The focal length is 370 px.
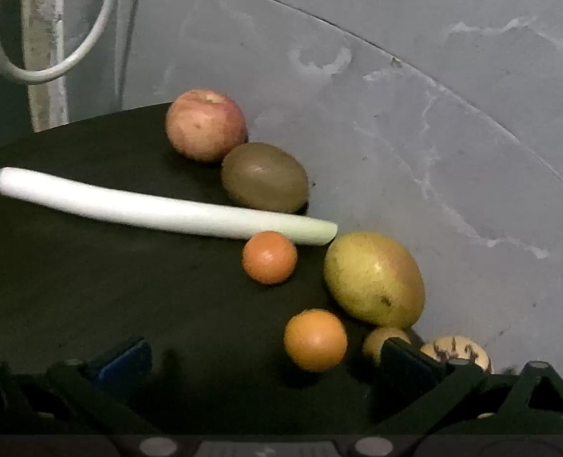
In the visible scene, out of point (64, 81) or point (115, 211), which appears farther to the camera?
point (64, 81)

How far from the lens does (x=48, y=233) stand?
0.215 metres

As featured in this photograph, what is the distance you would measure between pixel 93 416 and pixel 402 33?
8.78 inches

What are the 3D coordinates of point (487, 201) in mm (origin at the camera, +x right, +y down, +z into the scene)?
(113, -16, 178)

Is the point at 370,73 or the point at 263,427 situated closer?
the point at 263,427

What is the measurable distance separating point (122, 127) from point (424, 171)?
27.1 cm

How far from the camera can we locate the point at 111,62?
515 mm

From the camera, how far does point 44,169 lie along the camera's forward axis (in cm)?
25.7

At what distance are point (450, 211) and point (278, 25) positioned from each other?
182 mm

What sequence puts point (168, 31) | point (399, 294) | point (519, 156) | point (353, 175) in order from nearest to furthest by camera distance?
1. point (519, 156)
2. point (399, 294)
3. point (353, 175)
4. point (168, 31)

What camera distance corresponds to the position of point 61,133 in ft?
0.962

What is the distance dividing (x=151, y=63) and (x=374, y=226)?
1.196 ft

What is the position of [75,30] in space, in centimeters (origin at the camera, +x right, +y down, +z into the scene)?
(-31.1, -31.1, 44.0)

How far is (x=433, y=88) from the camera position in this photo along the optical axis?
0.597 ft

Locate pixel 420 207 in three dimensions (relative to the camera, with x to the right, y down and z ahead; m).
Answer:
(0.085, -0.014, 0.215)

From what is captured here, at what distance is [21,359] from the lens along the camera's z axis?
154 millimetres

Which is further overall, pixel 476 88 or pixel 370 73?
pixel 370 73

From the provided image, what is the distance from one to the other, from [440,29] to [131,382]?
22.1cm

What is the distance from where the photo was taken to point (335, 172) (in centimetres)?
25.9

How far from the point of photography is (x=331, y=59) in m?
0.227

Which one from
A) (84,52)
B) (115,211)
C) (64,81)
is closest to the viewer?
(115,211)

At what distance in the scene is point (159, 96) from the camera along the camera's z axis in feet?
1.438

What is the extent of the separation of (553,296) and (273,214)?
7.25 inches
